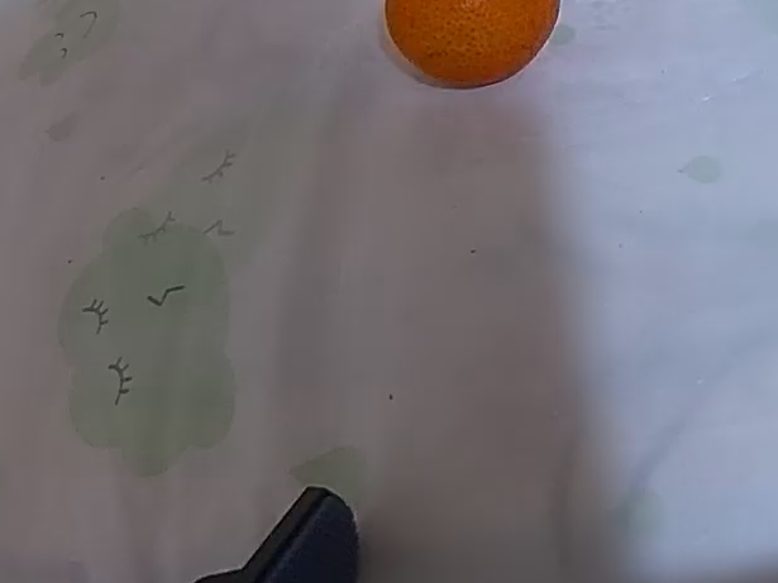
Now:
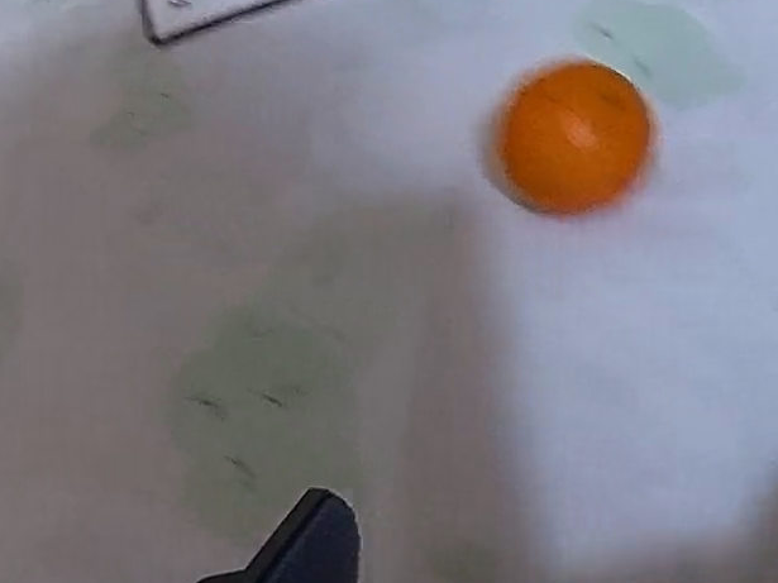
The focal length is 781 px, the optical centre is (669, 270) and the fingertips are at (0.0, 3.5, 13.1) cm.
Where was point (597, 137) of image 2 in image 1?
out of view
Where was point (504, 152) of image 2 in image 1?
[390, 21]
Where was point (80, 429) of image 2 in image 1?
out of view
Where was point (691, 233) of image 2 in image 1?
[599, 96]
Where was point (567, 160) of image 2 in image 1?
[455, 23]
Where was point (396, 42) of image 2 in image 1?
out of view
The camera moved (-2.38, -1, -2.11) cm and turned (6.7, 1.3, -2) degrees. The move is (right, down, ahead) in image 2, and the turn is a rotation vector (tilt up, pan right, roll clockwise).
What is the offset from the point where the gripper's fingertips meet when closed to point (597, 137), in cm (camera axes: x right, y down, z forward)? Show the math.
Match in image 1: out of view, so can't triangulate
Depth ≈ 17.8 cm
Right of the camera = (x − centre x) × depth / focal length = (597 − 669) × 17.8 / 781 = -1.6 cm
Down from the camera = (y − centre y) × depth / focal length = (137 − 270) × 17.8 / 781 = -3.0 cm
From the fingertips = (right, down, depth) − fingertips = (-1.6, -3.0, 17.8) − (0.0, 3.5, 13.1) = (-1.6, -6.5, 4.7) cm
Is that point where the fingertips would close? no
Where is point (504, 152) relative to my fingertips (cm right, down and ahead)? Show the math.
Match in image 1: (390, 21)
Lens distortion: too large to triangulate
Depth ≈ 18.1 cm
Right of the camera = (x − centre x) × depth / focal length = (504 − 669) × 18.1 / 781 = -3.8 cm
Down from the camera = (y − centre y) × depth / focal length = (152 − 270) × 18.1 / 781 = -2.7 cm
From the fingertips = (right, down, depth) − fingertips = (-3.8, -2.7, 18.1) − (0.0, 3.5, 13.1) = (-3.8, -6.2, 5.0) cm
Is that point where the fingertips would close? no
